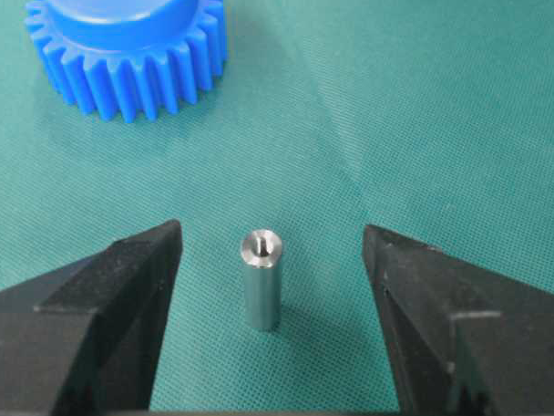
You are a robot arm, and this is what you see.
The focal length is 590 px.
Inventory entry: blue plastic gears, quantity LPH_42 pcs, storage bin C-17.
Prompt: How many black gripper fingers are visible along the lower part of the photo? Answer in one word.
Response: Two

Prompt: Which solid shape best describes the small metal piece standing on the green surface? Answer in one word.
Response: Cylinder

Prompt: From this vantage point, how far off is the upright pin at (261, 279)? Tell me briefly.
Response: I'd say 16.2 centimeters.

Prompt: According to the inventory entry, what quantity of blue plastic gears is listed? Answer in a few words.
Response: LPH_42 pcs

Prompt: Depth to the spot at (519, 220), please. Tell me briefly.
Response: It's roughly 21.8 centimeters from the lens.

Prompt: What's the depth of the spot at (299, 269) in this frame? Tell me briefly.
Response: It's about 20.8 centimeters away.

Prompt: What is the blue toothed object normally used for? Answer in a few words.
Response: Transmitting rotation between parts

